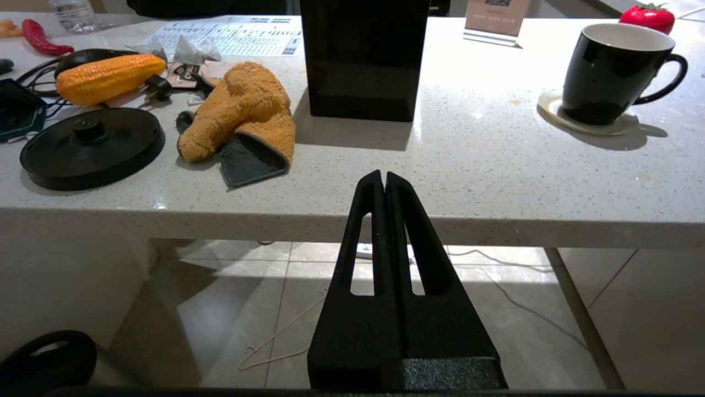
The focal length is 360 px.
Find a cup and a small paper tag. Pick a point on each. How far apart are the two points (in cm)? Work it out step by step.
Cup: at (623, 51), depth ≈ 37.8 cm
Small paper tag: at (493, 15), depth ≈ 65.0 cm
Offset in the image plane ≈ 18.0 cm
Depth offset = 65.0 − 37.8 = 27.2 cm
Total distance = √(offset in the image plane² + depth offset²) = √(18.0² + 27.2²) = 32.6 cm
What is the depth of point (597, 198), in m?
0.35
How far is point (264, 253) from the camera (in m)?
1.42
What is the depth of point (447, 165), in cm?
38.9
